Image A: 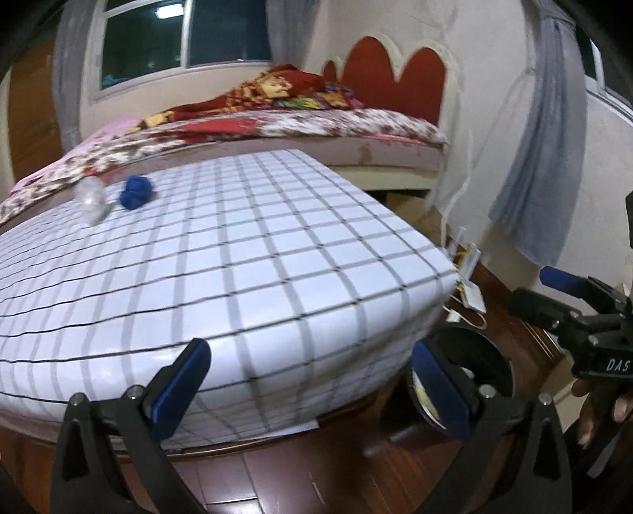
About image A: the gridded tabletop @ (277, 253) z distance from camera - 23 cm
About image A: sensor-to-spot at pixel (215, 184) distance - 38 cm
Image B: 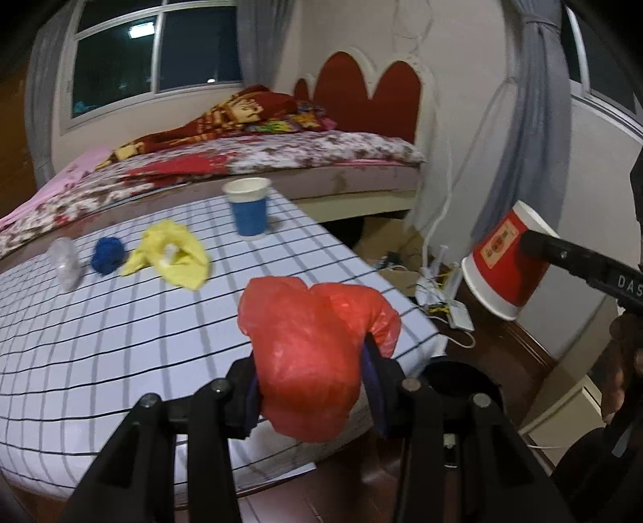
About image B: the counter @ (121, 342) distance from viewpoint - 20 cm
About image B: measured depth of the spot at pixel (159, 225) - 30 cm
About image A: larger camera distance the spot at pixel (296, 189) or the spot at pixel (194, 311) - the spot at pixel (296, 189)
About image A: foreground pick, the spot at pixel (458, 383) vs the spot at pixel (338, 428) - the spot at pixel (458, 383)
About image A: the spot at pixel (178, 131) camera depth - 50 cm
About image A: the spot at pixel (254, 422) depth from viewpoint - 25 cm
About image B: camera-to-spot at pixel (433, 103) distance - 76 cm
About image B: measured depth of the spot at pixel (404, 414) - 7 cm
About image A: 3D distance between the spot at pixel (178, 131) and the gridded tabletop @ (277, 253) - 55 cm
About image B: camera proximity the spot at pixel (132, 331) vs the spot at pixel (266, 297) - the spot at pixel (266, 297)
